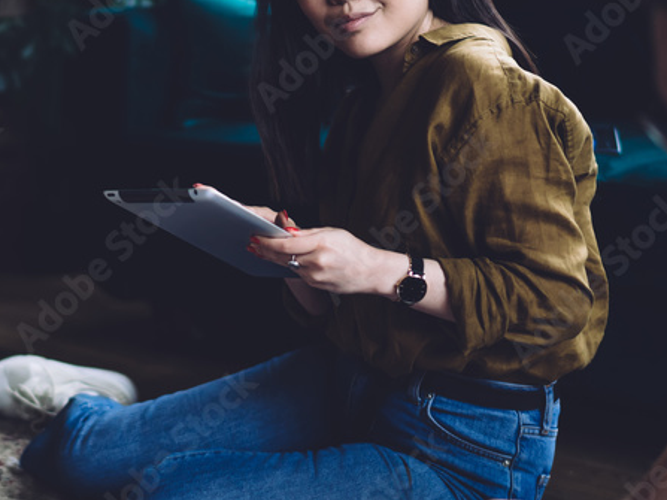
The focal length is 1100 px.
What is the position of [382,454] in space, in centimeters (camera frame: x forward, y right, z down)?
(135, 6, 25)

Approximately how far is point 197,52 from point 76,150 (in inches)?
15.4

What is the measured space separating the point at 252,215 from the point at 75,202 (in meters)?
1.68

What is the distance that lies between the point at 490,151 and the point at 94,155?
1.55m

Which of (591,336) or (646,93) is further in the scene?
(646,93)

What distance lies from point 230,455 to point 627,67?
4.33 feet

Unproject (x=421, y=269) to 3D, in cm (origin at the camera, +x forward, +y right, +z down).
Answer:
(126, 10, 2)

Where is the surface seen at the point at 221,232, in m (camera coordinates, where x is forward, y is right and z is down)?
(1.38, -0.14, -0.02)

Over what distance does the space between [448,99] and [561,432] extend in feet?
3.08

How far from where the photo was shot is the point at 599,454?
74.9 inches

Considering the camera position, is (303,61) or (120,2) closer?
(303,61)

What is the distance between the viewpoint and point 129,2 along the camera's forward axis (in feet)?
10.6

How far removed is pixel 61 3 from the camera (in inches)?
124

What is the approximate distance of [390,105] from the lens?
1.38 meters

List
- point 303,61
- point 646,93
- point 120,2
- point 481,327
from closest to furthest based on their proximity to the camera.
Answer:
point 481,327, point 303,61, point 646,93, point 120,2

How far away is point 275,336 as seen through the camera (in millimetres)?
2369

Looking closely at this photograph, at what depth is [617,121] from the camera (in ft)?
7.56

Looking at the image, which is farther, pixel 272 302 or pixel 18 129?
pixel 18 129

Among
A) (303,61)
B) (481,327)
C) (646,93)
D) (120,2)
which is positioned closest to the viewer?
(481,327)

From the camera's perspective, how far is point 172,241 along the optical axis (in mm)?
2467

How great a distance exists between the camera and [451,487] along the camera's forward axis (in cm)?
135

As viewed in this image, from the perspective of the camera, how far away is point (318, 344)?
164cm

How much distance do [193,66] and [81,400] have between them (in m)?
1.11
